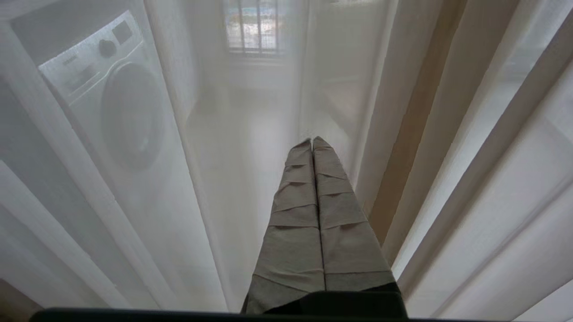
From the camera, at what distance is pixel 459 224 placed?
50.2 cm

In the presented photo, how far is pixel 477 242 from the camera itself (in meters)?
0.54

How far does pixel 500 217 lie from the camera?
48.9cm

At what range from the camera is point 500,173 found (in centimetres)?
41.6

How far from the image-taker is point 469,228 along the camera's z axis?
513 millimetres

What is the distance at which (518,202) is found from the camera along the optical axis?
1.513ft
